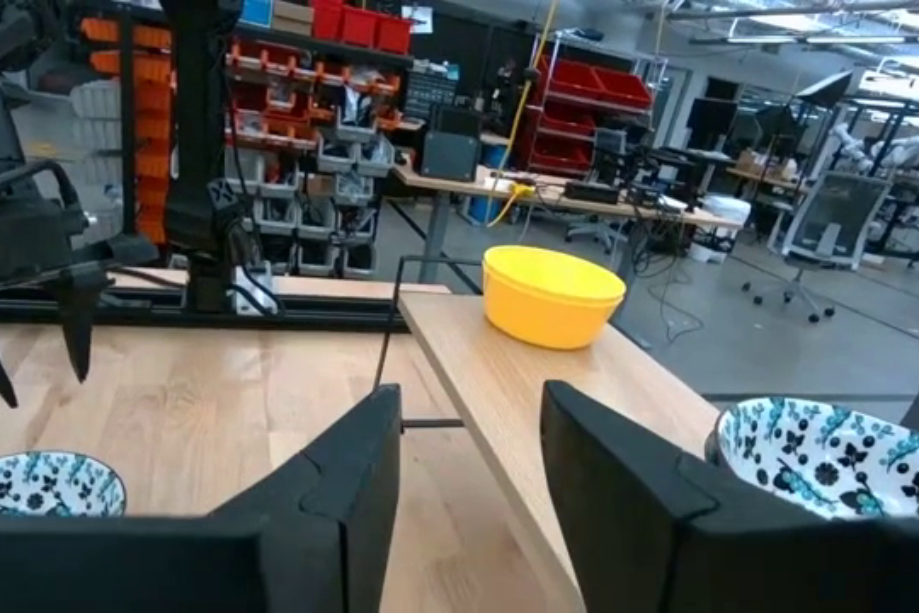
**Question:** Give me the width of the yellow bowl at (552, 295), please.
**Answer:** Something like 102mm.

**Question:** How far back from the lens is the yellow bowl at (552, 295)?
**Answer:** I'd say 411mm.

**Question:** depth of the patterned bowl at (38, 482)
**Answer:** I'd estimate 362mm.

